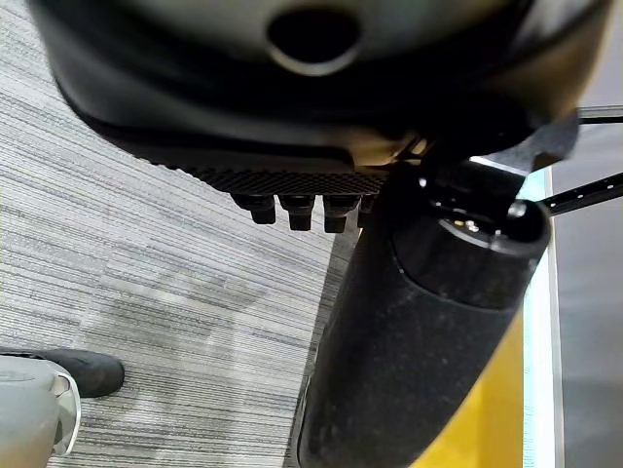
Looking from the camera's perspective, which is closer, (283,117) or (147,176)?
(283,117)

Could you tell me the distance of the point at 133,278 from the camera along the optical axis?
1.588 feet

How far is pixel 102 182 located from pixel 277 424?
53.3cm

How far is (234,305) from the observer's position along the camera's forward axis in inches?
21.74

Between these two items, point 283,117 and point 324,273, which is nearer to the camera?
point 283,117

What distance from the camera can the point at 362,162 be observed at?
59 millimetres

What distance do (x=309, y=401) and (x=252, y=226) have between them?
543mm

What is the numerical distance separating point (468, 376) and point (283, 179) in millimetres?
65

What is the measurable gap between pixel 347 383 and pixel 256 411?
1.846ft

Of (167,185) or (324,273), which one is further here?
(324,273)

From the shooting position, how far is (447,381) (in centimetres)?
6.7

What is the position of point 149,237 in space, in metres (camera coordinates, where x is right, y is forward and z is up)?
(-0.309, 0.506, 0.014)

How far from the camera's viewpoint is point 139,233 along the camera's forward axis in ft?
1.641

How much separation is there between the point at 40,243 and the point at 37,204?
6.1 cm

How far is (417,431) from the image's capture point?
0.074m

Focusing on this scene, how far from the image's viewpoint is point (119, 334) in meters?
0.462

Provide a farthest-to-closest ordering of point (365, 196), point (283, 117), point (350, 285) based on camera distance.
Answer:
1. point (365, 196)
2. point (350, 285)
3. point (283, 117)

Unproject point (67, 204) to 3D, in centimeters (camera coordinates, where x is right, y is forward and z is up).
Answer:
(-41.2, 45.9, 6.5)

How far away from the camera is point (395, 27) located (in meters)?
0.037

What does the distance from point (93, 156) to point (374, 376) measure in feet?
2.018

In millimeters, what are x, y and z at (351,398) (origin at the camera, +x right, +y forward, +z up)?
(6, 70, -37)

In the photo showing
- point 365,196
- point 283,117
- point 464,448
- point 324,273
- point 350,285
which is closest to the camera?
point 283,117

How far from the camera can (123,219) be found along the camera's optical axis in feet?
1.615
